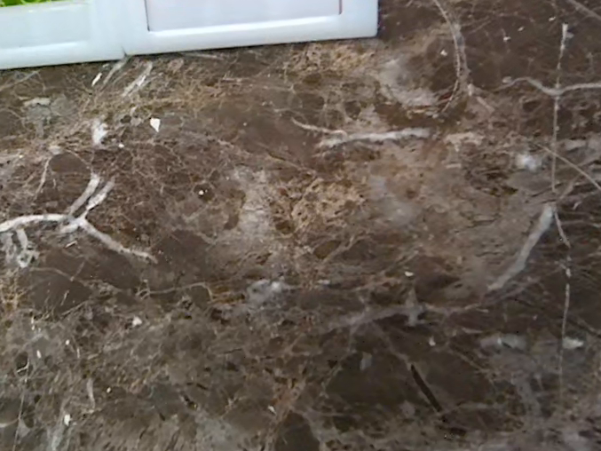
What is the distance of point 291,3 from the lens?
266 millimetres

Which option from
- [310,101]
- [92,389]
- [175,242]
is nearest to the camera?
[92,389]

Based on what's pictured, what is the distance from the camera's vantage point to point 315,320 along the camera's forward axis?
24.5 centimetres

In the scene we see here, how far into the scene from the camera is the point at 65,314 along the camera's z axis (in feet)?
0.84

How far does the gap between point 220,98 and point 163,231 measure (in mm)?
72

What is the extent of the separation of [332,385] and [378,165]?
3.59 inches

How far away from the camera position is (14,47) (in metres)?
0.28

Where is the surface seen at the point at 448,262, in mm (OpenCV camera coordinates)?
(55, 12, 251)

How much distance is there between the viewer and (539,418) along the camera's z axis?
8.86 inches

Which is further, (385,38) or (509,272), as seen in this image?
(385,38)

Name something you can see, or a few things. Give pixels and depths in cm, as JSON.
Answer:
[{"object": "bins", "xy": [238, 11], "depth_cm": 26.8}]

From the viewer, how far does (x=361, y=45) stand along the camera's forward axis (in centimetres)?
30.1

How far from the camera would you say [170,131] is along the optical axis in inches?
11.45

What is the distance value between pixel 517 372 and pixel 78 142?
0.714 ft

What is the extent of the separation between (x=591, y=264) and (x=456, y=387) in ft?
0.22

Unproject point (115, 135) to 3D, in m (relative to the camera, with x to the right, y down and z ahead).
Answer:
(-0.096, -0.043, 0.294)

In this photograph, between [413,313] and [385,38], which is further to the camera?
[385,38]

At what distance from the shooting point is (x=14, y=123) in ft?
1.00
